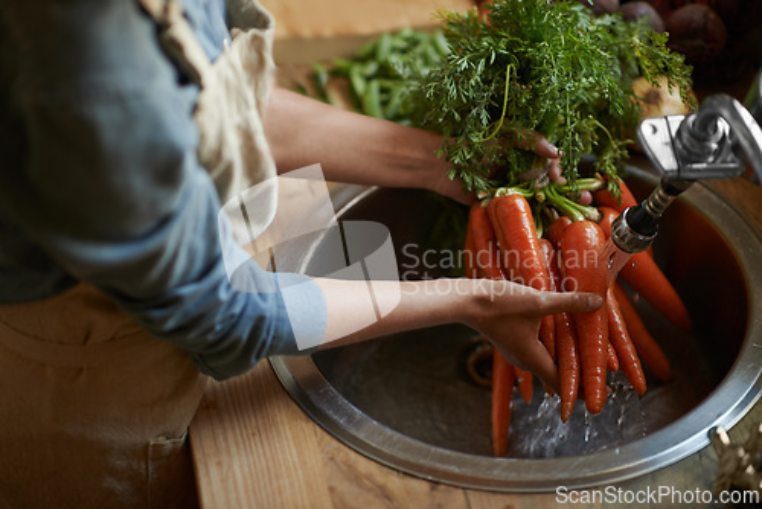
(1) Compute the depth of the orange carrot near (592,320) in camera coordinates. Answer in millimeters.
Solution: 987 mm
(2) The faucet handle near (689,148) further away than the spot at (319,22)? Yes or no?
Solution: no
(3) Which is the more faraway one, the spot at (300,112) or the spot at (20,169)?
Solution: the spot at (300,112)
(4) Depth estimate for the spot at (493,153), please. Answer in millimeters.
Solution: 1004 mm
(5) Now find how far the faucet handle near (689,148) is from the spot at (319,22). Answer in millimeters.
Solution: 629 mm
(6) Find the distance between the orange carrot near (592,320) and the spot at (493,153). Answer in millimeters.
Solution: 173 mm
